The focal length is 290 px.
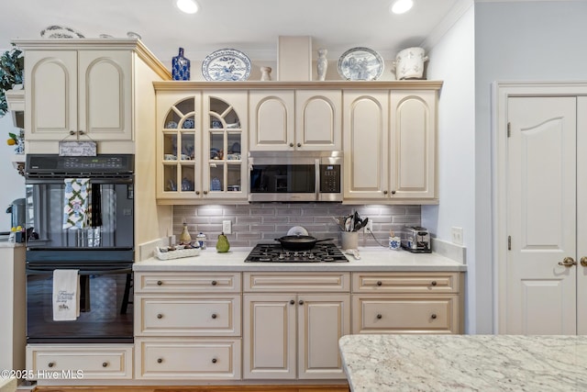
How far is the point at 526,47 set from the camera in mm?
1953

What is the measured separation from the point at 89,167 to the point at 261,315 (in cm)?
166

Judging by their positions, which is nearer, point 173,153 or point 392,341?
point 392,341

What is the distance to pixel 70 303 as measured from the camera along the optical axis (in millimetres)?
2045

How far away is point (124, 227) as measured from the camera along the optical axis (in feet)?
6.88

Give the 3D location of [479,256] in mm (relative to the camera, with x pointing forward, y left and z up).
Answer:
(1975, -1281, -417)

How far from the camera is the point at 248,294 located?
2107 mm

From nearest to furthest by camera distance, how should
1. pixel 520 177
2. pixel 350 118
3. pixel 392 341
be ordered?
1. pixel 392 341
2. pixel 520 177
3. pixel 350 118

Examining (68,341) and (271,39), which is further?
(271,39)

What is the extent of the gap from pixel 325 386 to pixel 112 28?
3.35m

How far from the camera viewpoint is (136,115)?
84.9 inches

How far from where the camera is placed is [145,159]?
2275 millimetres

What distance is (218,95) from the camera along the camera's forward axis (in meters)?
2.46

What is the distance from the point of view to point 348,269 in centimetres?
211

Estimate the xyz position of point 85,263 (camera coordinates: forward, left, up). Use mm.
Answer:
(2078, 1507, -492)

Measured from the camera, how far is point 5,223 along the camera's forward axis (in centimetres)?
282

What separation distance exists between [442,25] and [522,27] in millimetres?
545

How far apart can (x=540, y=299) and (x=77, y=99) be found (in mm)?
3561

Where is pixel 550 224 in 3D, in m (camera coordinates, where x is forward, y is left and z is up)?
(1.94, -1.75, -0.19)

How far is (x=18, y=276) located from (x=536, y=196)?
12.2ft

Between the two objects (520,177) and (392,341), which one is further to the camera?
(520,177)

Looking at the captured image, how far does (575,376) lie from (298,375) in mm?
1727

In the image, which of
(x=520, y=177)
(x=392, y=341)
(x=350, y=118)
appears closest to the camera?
(x=392, y=341)
